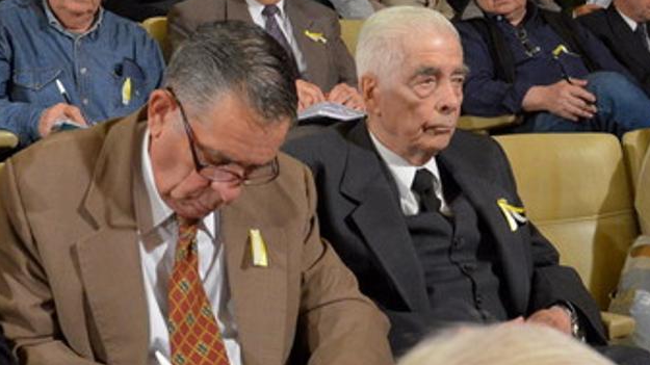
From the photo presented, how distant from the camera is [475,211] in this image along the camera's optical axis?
2.96 meters

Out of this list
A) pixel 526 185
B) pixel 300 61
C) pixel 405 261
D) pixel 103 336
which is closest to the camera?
pixel 103 336

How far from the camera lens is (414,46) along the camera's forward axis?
2923mm

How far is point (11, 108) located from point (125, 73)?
1.33 ft

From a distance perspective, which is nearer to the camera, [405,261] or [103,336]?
[103,336]

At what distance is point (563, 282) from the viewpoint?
3.02 m

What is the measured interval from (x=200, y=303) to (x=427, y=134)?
0.78 meters

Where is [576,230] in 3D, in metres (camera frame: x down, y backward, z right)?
(0.12, -3.40, 0.61)

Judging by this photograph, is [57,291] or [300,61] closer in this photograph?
[57,291]

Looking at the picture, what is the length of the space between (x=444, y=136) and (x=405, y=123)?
0.29 ft

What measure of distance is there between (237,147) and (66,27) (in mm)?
1741

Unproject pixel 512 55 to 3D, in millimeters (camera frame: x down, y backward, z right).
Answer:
(-443, -4805, 651)

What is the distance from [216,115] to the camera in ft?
7.18

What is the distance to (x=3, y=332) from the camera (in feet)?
7.36

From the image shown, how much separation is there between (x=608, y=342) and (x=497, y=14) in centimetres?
207

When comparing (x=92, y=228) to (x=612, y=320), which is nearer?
(x=92, y=228)

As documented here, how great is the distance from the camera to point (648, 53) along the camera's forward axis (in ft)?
17.6

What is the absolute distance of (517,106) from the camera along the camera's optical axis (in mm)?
4654

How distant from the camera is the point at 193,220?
7.69 ft

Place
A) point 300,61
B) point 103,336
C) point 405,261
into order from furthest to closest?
point 300,61, point 405,261, point 103,336

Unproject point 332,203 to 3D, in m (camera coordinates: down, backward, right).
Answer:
(0.04, -2.80, 0.01)

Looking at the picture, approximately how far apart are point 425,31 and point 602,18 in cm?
262

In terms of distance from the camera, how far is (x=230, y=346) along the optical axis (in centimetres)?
239
